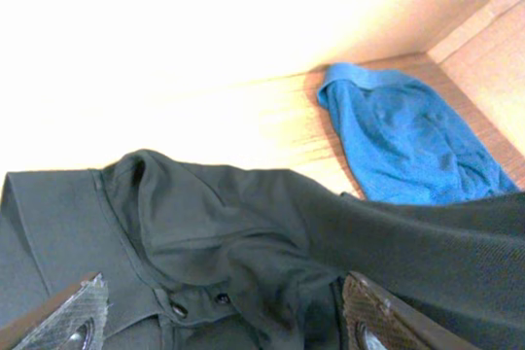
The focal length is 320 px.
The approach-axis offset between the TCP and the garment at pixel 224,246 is 5 in.
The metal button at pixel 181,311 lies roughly 6 in from the fingertips.
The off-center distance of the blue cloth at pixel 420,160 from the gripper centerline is 9 in to the right.
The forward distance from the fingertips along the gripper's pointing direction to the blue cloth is 11 in.
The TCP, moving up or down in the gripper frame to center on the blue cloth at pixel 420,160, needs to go 3 in down.
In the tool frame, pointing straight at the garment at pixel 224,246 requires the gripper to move down.
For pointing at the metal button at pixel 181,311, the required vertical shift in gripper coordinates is down.
